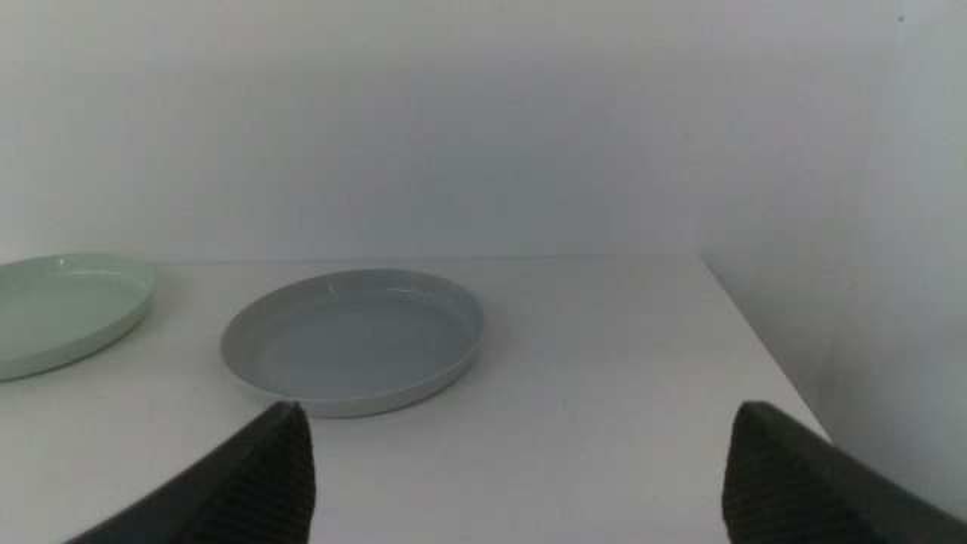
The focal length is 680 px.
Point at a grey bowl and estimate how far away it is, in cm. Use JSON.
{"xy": [355, 340], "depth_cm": 51.2}
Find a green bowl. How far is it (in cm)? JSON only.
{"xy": [62, 309], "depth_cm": 57.7}
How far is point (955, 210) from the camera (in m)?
0.494
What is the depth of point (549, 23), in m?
0.563
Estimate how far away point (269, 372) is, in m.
0.473
